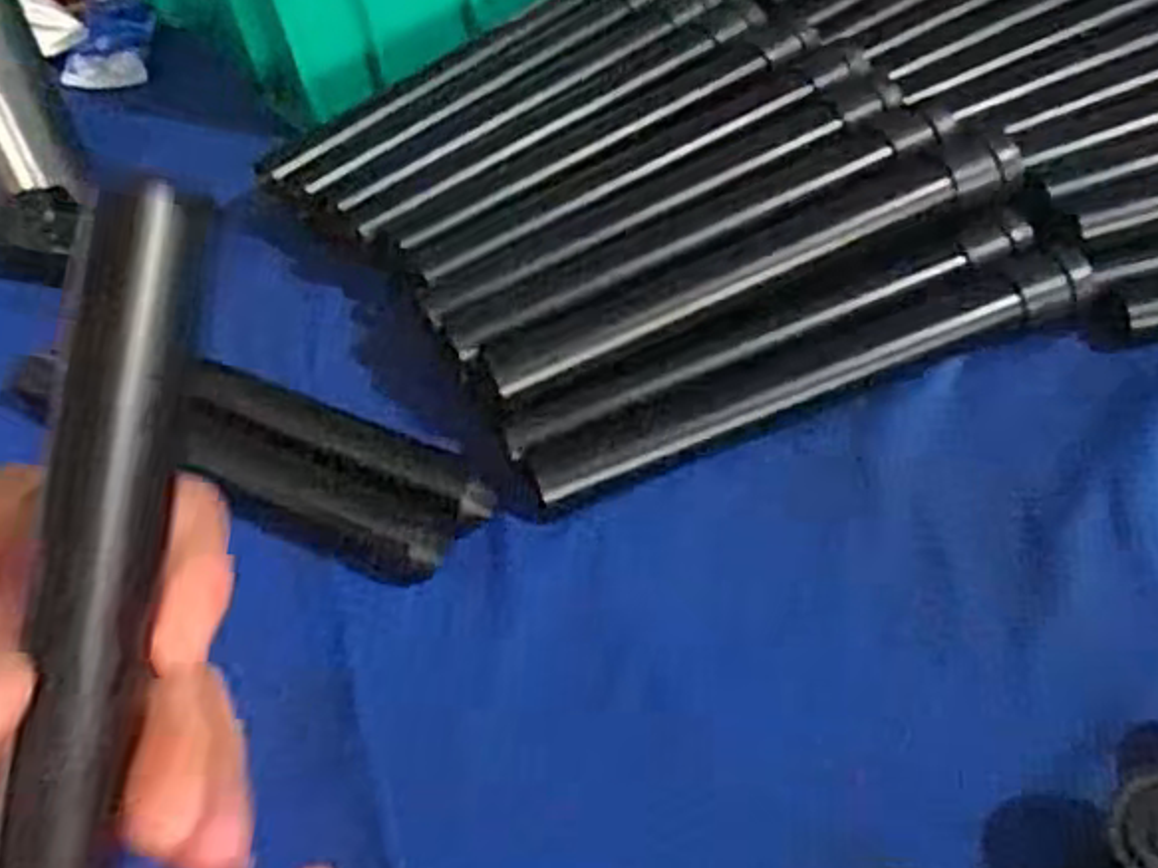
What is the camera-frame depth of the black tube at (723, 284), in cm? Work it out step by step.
Edge pixels: (488, 374), (1015, 150)
Actual span parallel to the image plane: about 24.2 cm
Span in pixels = sqrt((1015 - 488)^2 + (374 - 150)^2) = 573 px
Focal length: about 1160 px
Depth = focal length * actual span / span in pixels = 1160 * 24.2 / 573 = 49.0 cm
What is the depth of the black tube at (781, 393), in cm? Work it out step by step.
Edge pixels: (531, 482), (1092, 268)
Actual span parallel to the image plane: about 24.5 cm
Span in pixels = sqrt((1092 - 531)^2 + (482 - 268)^2) = 600 px
Depth = focal length * actual span / span in pixels = 1160 * 24.5 / 600 = 47.4 cm
